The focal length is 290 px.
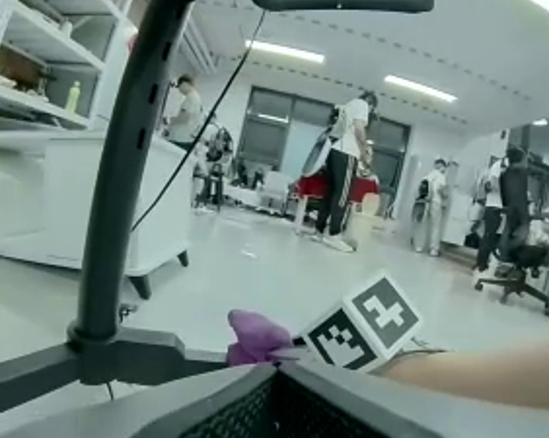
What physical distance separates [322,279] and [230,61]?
5.253 metres

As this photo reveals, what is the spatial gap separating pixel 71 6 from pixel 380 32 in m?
3.624

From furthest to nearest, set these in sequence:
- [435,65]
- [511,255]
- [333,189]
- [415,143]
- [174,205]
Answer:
1. [415,143]
2. [435,65]
3. [333,189]
4. [511,255]
5. [174,205]

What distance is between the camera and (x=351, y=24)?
3518mm

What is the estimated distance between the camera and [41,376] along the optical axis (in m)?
0.241

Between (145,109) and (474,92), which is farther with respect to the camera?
(474,92)

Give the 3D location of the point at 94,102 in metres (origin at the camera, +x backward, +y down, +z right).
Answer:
(-1.925, -0.887, -1.355)

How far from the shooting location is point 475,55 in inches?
126.32

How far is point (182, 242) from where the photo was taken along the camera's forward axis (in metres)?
1.070

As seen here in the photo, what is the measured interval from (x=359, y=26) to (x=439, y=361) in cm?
442.1

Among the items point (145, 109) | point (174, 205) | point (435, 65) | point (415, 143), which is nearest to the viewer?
point (145, 109)

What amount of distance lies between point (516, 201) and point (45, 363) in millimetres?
2548

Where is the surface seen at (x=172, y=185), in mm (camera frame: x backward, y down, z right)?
(-924, -109, -333)

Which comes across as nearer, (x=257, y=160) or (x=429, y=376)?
(x=429, y=376)

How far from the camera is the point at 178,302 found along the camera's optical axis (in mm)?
791

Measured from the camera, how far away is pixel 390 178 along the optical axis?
5.345 meters

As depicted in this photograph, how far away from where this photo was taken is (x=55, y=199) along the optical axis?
68.6 centimetres

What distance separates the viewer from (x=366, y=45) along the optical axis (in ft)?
12.876

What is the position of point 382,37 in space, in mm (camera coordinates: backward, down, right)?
(-3609, -2536, 1513)

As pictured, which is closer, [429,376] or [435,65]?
[429,376]

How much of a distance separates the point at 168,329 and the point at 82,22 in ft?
8.581

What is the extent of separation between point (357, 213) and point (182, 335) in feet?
8.818

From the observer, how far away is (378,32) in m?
3.509
